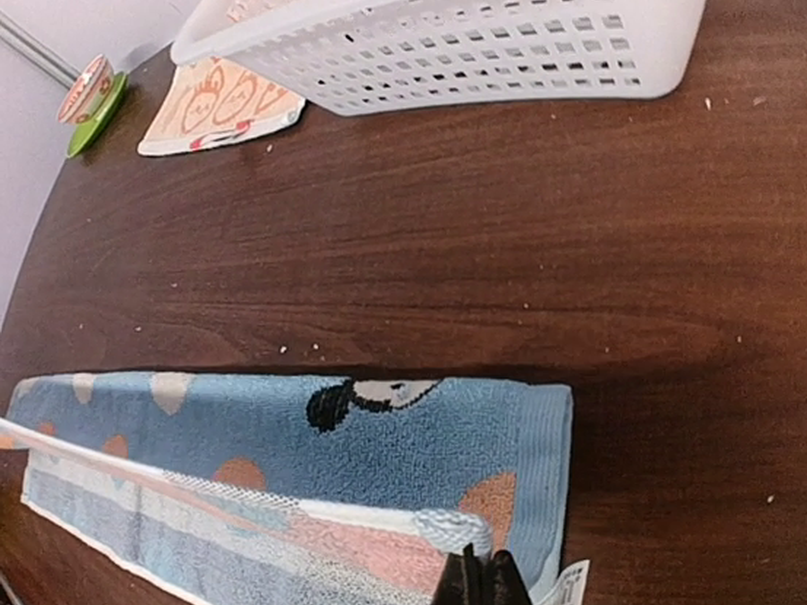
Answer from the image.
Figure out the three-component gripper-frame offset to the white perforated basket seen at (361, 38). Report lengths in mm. left: 47, then up: 115, then forward: 140
